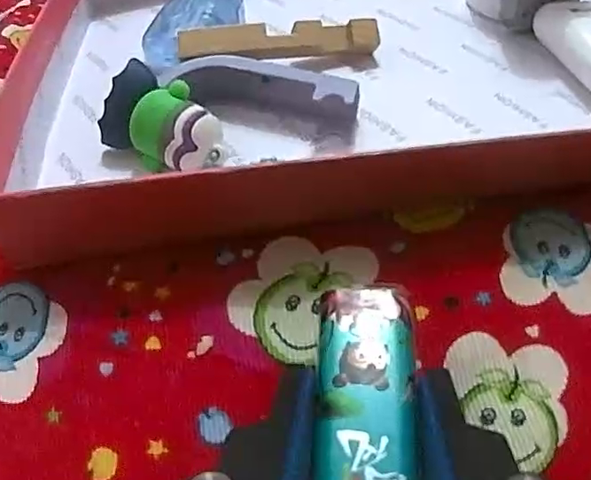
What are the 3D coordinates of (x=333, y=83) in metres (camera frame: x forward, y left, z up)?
(0.171, -0.012, 0.050)

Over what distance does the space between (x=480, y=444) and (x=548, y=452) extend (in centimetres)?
3.5

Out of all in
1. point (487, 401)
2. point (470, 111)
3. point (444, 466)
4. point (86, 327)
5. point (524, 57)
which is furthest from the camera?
point (524, 57)

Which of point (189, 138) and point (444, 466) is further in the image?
point (189, 138)

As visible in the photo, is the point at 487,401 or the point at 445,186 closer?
the point at 487,401

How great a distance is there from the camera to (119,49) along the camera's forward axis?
22.7cm

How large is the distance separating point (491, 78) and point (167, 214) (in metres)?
0.135

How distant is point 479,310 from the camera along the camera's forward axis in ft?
0.448

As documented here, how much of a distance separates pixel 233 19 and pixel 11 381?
163 millimetres

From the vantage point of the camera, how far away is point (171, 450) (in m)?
0.120

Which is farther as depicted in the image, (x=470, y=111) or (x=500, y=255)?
(x=470, y=111)

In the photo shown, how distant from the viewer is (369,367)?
0.391 ft

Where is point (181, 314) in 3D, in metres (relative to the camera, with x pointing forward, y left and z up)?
(0.143, 0.031, -0.020)

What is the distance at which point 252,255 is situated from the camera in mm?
153

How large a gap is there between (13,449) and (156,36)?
0.161 m

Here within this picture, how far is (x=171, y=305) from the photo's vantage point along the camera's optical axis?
14.5 cm

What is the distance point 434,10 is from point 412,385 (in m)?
0.185

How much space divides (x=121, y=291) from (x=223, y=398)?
0.044 m

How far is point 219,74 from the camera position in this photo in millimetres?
182

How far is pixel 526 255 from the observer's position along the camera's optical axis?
14.6 cm

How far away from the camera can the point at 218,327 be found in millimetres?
140

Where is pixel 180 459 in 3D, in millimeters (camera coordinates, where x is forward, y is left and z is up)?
(119, 28, -51)

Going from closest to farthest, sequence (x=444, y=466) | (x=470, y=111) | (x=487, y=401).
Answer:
(x=444, y=466) < (x=487, y=401) < (x=470, y=111)
